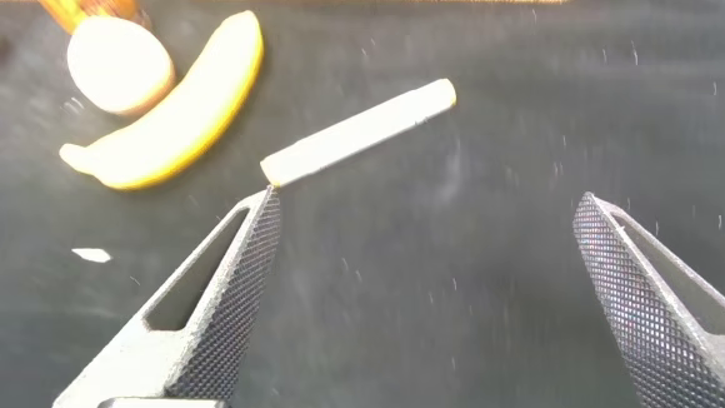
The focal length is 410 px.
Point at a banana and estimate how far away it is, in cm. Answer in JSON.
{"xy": [148, 150], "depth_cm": 28.3}
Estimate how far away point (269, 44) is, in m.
0.359
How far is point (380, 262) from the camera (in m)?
0.261
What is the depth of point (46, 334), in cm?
25.3
